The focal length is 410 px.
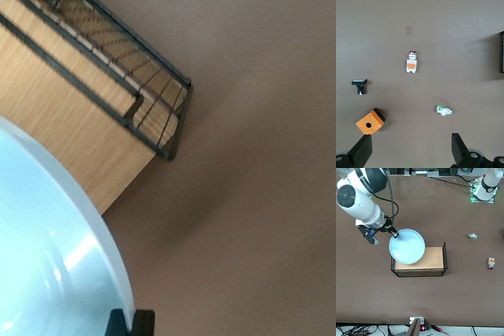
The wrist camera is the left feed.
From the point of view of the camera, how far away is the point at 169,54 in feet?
1.400

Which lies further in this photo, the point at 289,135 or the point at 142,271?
the point at 142,271

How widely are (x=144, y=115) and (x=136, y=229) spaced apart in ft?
0.789

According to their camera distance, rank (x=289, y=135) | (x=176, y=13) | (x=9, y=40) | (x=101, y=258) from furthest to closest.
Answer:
(x=289, y=135), (x=176, y=13), (x=9, y=40), (x=101, y=258)

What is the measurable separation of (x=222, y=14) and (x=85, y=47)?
0.656 ft

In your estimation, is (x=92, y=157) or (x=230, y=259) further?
(x=230, y=259)

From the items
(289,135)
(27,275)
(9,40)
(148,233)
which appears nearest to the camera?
(27,275)

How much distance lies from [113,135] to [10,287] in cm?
13.5

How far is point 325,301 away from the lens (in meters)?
0.508

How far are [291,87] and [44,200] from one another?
0.334 metres

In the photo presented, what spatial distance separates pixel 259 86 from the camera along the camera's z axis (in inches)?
16.89

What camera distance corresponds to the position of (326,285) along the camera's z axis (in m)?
0.500

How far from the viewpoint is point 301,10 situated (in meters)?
0.401

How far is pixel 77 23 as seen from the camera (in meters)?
0.384

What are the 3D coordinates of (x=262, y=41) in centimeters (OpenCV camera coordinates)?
(9.4, -12.6, 41.4)

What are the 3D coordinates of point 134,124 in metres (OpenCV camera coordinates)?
(-0.024, -0.030, 0.284)

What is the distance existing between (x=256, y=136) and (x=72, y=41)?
249 mm

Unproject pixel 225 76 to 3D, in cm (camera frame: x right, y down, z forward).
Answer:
(5.9, -9.5, 42.9)

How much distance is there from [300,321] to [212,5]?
399 millimetres

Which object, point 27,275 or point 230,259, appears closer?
point 27,275

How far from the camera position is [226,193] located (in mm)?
472

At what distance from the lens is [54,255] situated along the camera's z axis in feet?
0.559

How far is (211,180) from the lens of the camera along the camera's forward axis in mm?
468
